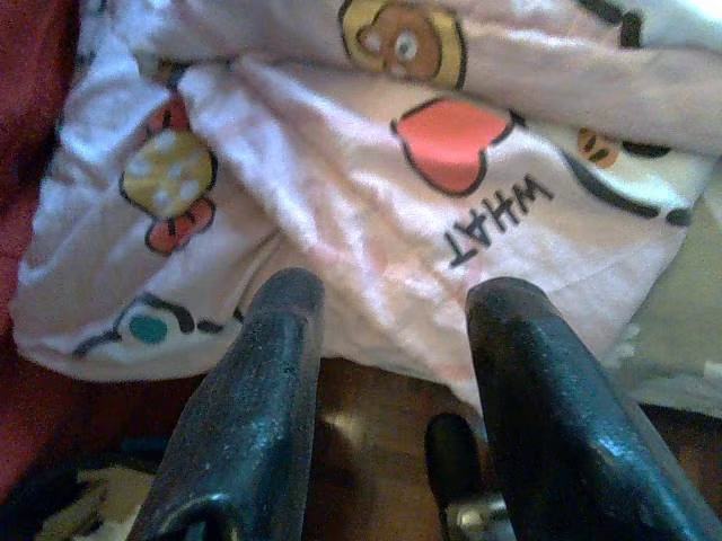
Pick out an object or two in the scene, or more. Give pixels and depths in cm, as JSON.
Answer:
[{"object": "bed", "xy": [372, 215], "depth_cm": 25.9}]

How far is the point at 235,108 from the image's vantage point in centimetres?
27.9

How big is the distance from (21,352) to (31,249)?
0.095m

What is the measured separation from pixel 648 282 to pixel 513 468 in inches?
8.76

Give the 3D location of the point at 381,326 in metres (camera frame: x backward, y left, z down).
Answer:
(-0.269, -0.012, 0.033)

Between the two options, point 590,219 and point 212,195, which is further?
point 212,195

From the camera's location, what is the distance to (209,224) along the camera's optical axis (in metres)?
0.290

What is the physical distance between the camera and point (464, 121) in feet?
0.840

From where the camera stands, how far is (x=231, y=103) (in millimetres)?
280

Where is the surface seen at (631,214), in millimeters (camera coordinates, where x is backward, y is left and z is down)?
(-245, -147, -30)

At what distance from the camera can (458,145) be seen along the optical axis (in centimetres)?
25.3

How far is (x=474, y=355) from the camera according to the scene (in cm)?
10.1

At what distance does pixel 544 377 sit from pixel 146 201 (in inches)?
11.73

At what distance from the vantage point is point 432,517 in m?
0.631

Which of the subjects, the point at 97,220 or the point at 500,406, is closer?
the point at 500,406

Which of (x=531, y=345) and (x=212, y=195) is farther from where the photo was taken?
(x=212, y=195)

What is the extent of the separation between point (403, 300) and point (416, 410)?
0.457 metres

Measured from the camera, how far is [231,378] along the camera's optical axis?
6.3cm
